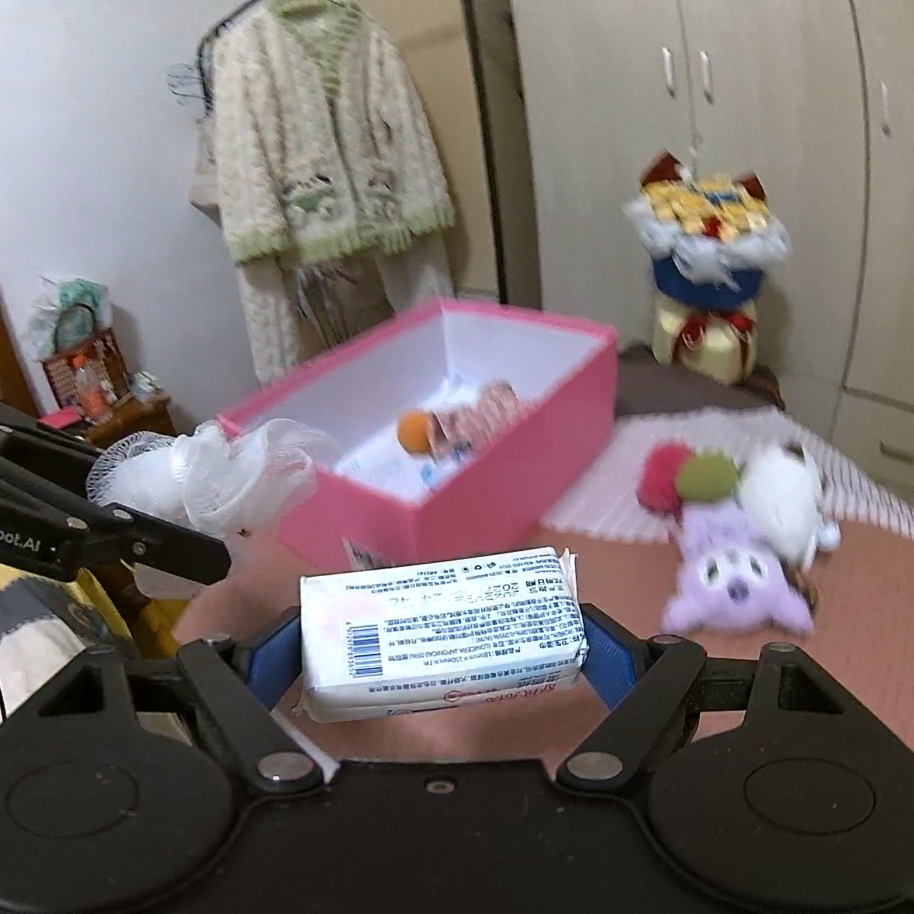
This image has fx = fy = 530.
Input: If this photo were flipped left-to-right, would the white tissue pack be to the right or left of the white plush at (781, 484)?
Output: right
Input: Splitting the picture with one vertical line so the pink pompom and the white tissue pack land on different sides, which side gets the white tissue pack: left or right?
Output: left
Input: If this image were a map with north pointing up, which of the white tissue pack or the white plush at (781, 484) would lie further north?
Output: the white plush
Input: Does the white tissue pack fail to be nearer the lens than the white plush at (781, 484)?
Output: no
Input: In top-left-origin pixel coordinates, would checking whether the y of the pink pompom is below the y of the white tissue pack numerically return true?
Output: yes
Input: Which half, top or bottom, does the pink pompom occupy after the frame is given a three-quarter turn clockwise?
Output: top
